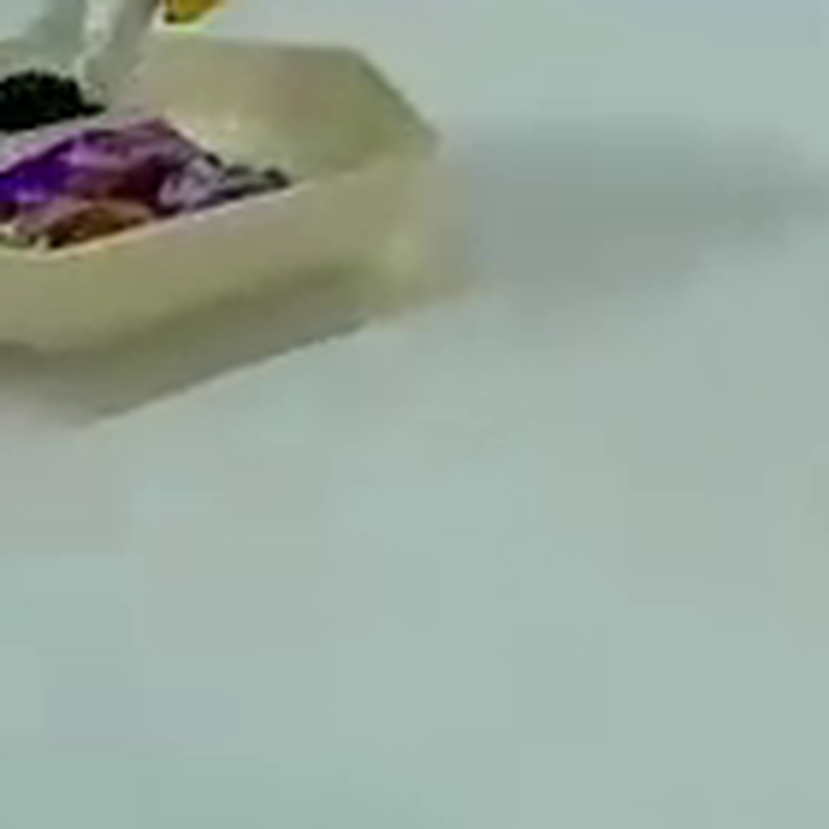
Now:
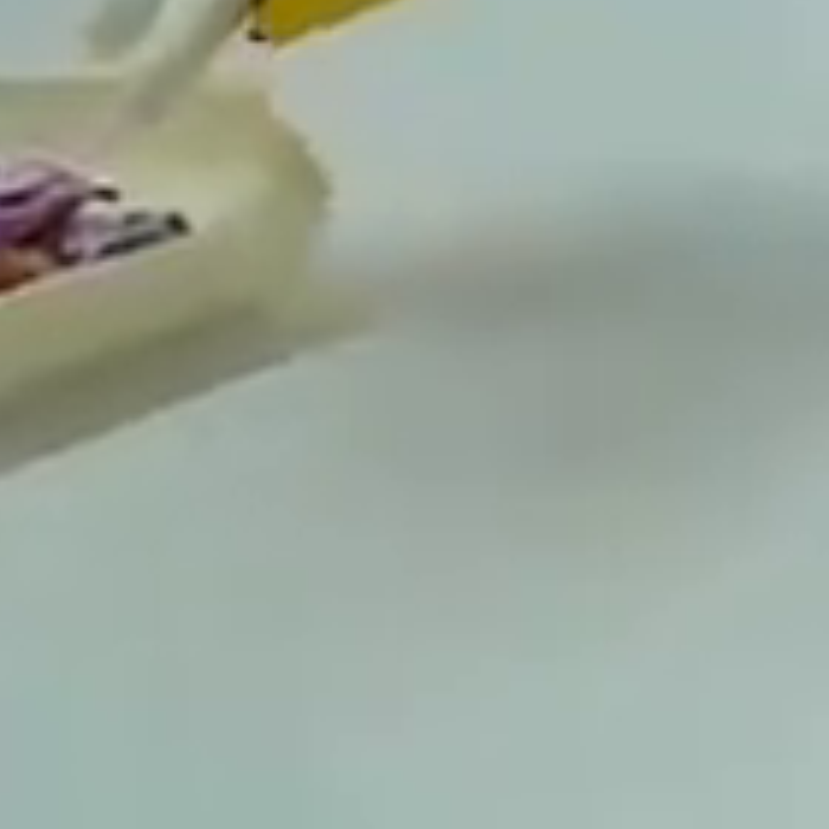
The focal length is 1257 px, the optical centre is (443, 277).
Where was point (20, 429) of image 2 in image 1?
[111, 375]
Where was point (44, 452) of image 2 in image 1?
[136, 398]
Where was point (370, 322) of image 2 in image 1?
[454, 286]
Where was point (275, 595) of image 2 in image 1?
[373, 541]
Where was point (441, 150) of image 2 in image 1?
[516, 126]
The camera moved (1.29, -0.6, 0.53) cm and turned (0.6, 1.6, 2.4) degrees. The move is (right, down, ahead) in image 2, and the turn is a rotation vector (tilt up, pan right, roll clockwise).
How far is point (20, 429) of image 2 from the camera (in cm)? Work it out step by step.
Match in image 1: (111, 375)
Lens distortion: too large to triangulate
Depth by eye ≈ 27.1 cm
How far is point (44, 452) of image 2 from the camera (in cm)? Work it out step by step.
Match in image 1: (136, 398)
Lens distortion: too large to triangulate
Depth by eye ≈ 26.1 cm
